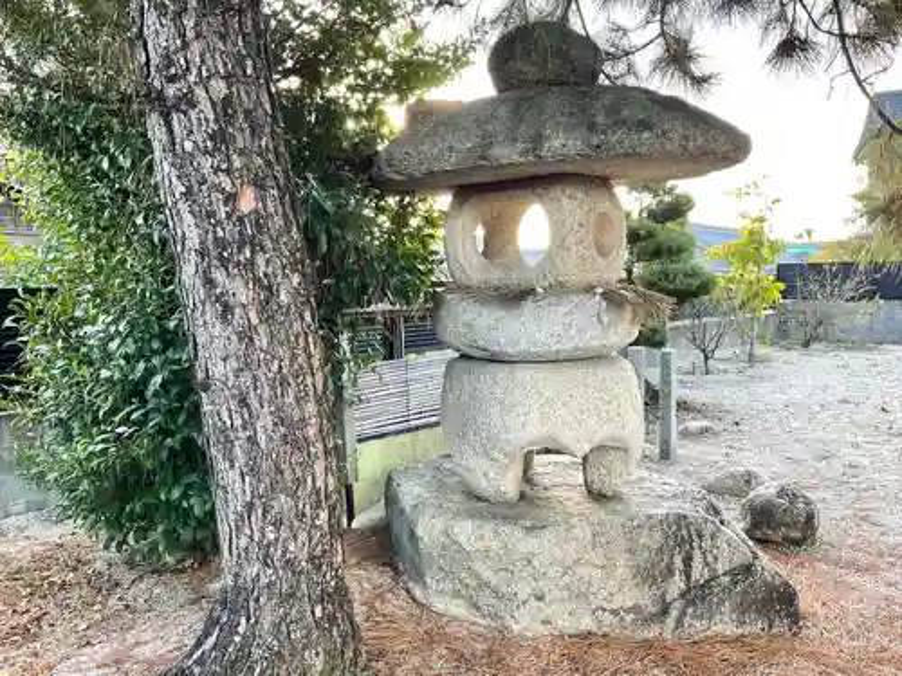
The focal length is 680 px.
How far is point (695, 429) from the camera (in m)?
7.289
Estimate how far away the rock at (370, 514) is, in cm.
426.8
